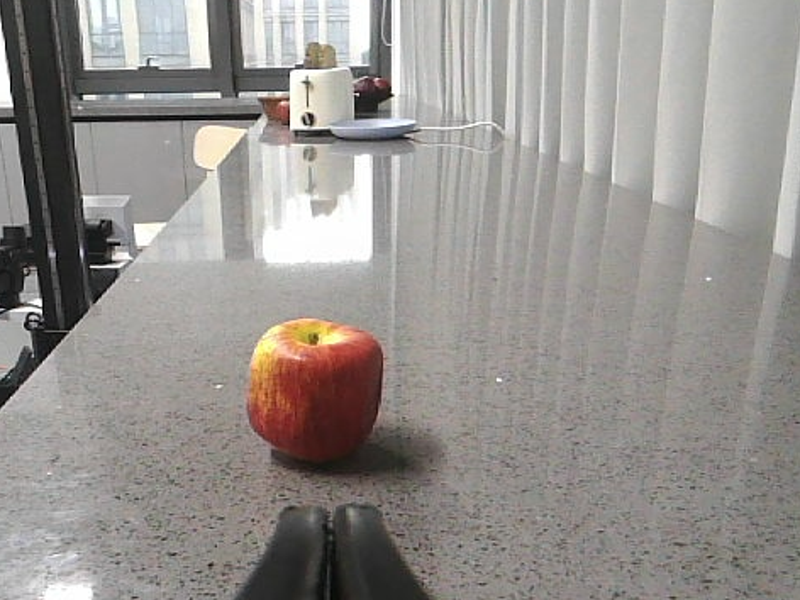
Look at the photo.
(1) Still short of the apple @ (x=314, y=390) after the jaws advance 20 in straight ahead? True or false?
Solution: False.
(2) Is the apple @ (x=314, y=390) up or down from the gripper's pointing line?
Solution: Down.
